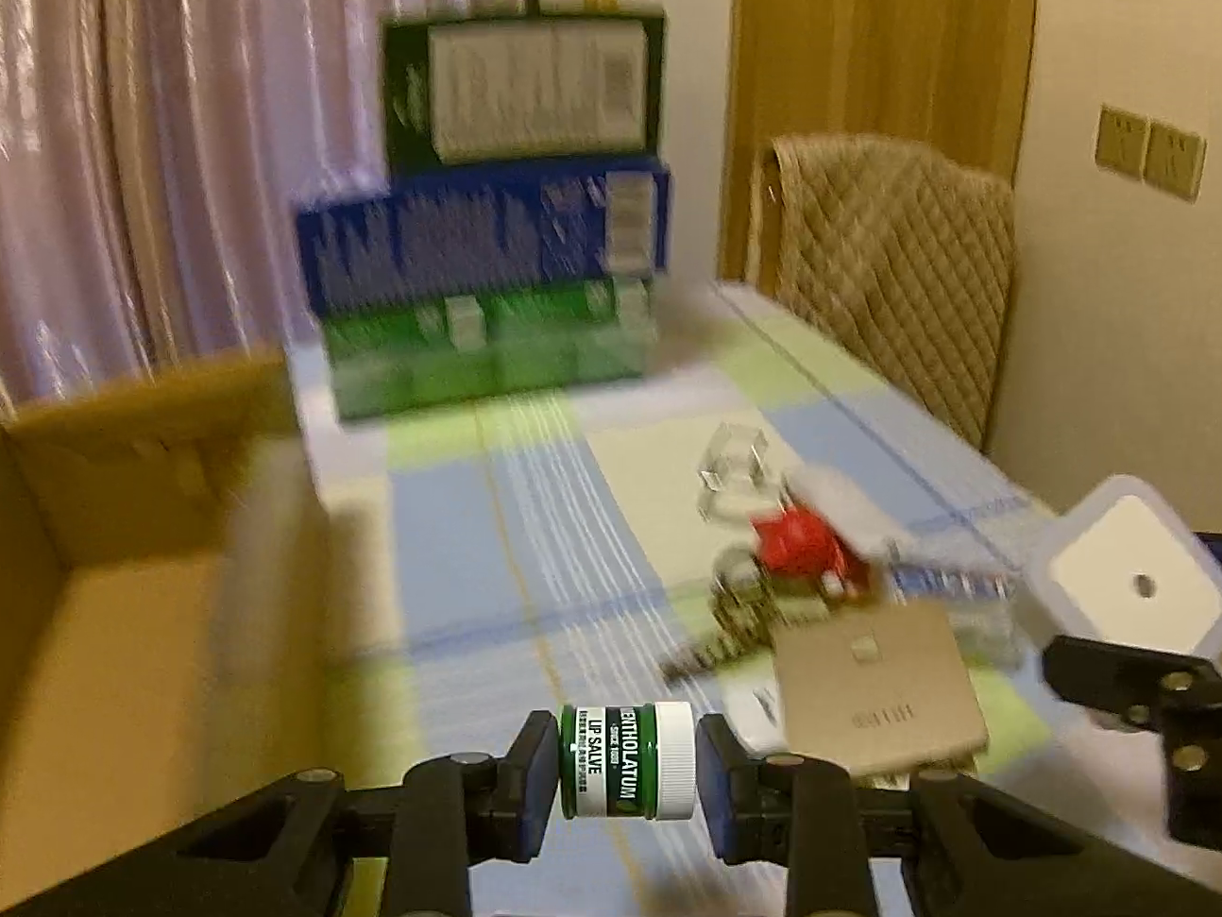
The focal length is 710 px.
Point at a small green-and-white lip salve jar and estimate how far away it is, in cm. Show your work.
Position in the image: (626, 762)
Endpoints: (627, 705), (627, 817)
Size in the image = 817 − 705 = 112 px
Real size ≈ 2.3 cm
Distance from the camera = focal length × real size ÷ size in the image = 710 × 2.3 ÷ 112 = 14.6 cm
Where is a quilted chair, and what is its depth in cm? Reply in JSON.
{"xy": [892, 269], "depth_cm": 78.6}
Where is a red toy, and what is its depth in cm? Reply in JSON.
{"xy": [798, 543], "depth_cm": 37.7}
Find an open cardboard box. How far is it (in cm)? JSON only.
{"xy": [61, 637], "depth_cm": 33.7}
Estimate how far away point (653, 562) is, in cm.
41.8
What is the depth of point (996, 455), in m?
1.056
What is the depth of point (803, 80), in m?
0.660
